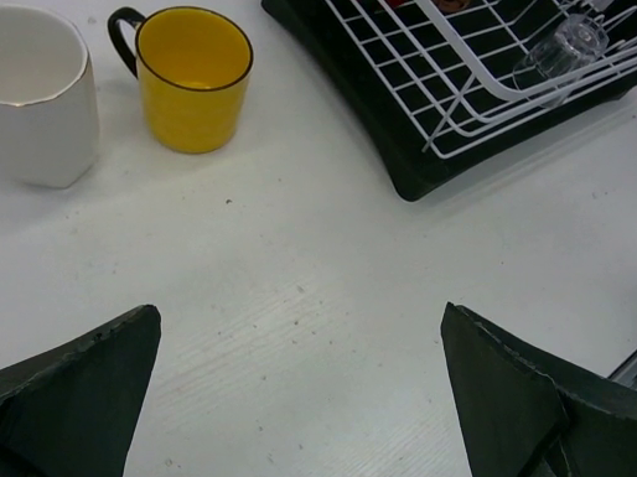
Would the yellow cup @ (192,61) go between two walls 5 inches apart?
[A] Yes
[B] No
[A]
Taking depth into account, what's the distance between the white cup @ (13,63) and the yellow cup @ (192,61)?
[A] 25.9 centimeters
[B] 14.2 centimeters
[B]
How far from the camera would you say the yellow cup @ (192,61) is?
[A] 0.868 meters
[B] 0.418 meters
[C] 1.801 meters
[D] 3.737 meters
[B]
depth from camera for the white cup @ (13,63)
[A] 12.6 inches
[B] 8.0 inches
[A]
